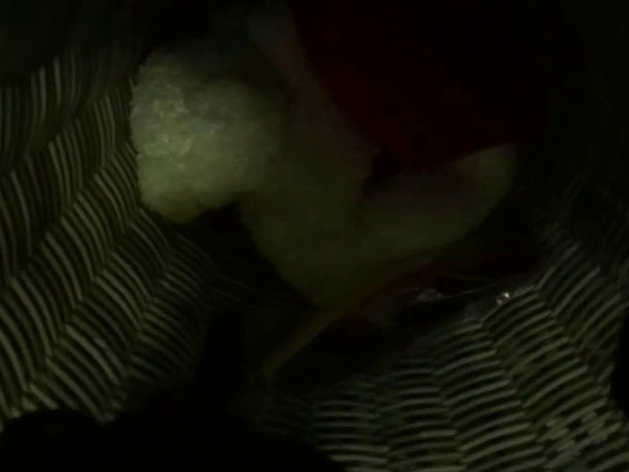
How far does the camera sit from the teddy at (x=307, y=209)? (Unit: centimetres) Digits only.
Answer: 30.7
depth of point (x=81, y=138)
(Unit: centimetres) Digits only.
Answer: 25.7
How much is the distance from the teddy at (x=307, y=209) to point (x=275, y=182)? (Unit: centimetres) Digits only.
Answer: 1.9
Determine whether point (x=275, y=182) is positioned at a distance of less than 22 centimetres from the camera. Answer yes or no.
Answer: No.
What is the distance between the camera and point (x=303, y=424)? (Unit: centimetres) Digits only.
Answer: 31.2
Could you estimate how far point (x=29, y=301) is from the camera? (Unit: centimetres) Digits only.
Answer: 22.3
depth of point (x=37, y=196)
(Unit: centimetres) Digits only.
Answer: 22.7
